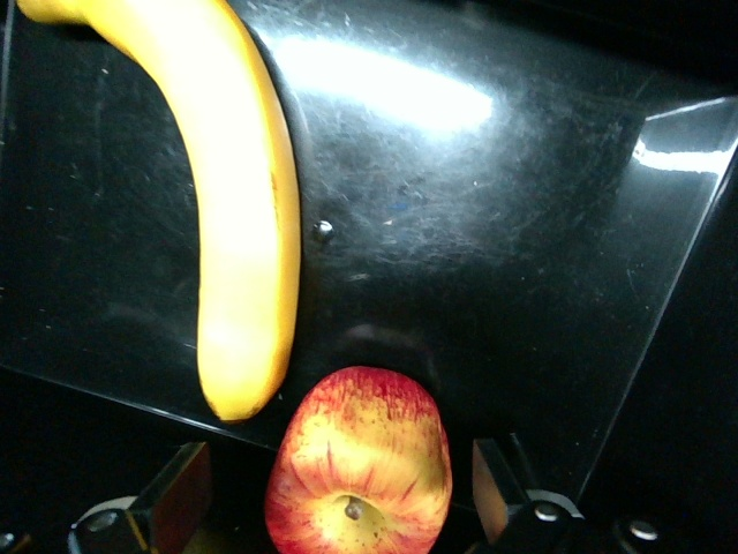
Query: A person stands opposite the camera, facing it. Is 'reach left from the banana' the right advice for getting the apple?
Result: Yes
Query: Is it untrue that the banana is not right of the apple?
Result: No
